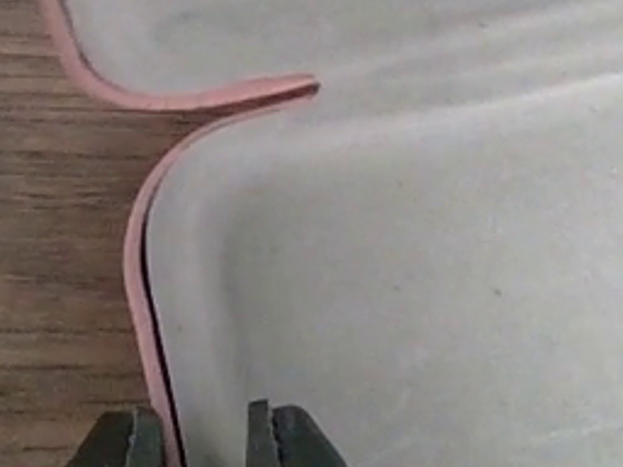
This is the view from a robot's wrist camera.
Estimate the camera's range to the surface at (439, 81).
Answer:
approx. 0.118 metres
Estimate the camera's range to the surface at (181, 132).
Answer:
approx. 0.115 metres
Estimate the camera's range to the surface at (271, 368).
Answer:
approx. 0.109 metres
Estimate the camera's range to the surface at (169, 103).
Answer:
approx. 0.115 metres
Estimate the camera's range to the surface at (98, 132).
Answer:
approx. 0.114 metres
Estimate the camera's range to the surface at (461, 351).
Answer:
approx. 0.111 metres
